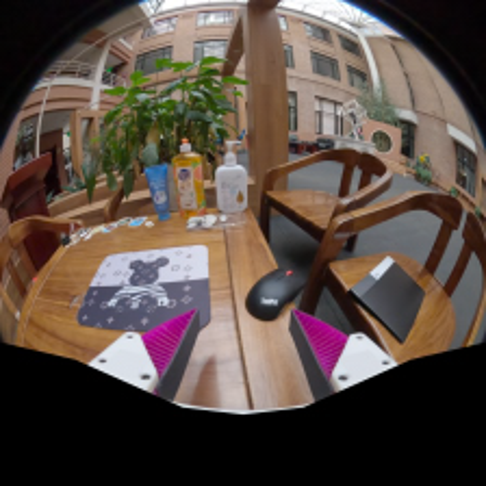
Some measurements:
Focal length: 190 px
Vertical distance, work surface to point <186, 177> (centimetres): 11.6
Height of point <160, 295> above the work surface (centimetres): 0.0
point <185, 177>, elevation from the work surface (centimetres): 11.7
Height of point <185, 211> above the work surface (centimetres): 2.0
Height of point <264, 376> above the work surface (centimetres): 0.0
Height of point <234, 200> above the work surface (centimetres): 3.7
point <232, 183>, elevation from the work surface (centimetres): 8.5
